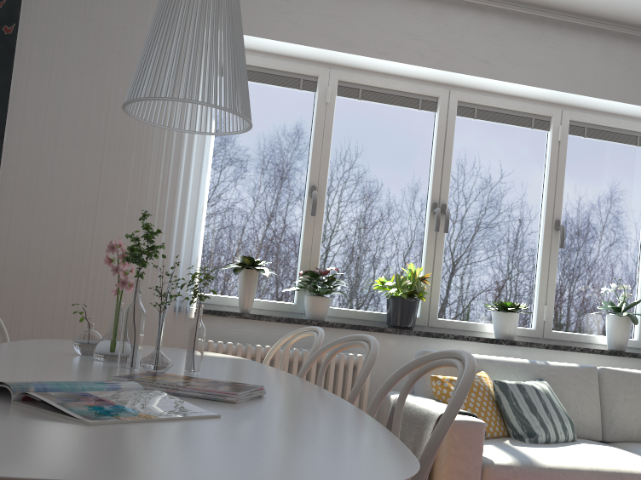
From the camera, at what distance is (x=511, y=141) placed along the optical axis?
15.7 ft

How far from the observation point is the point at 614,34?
4704mm

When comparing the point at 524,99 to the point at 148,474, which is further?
the point at 524,99

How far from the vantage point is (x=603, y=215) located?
4888 mm

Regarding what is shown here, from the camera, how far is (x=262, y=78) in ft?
14.5

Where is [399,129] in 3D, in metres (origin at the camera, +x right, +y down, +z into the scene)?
(0.48, -0.67, 4.61)

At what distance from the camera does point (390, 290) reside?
4.23 metres

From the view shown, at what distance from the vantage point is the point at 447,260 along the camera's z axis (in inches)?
182

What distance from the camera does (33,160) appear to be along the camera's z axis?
3.78 metres

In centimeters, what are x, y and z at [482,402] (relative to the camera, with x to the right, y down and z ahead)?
(78, 79, 362)

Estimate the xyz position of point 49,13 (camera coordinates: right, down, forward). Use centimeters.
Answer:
(-137, -115, 385)

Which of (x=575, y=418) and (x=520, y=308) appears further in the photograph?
(x=520, y=308)

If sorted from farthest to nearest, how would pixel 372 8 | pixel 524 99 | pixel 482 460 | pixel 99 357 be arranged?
pixel 524 99 → pixel 372 8 → pixel 482 460 → pixel 99 357

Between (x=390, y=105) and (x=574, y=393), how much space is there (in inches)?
77.4

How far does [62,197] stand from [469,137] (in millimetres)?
2433

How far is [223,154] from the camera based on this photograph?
14.3 ft

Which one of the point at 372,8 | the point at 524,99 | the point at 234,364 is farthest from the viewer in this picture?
the point at 524,99

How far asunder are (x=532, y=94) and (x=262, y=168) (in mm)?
1733

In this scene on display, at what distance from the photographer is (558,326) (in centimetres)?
476

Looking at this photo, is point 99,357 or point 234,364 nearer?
point 99,357

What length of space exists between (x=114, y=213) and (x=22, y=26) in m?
1.05

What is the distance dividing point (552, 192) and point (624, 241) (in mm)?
605

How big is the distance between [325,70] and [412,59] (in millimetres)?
514
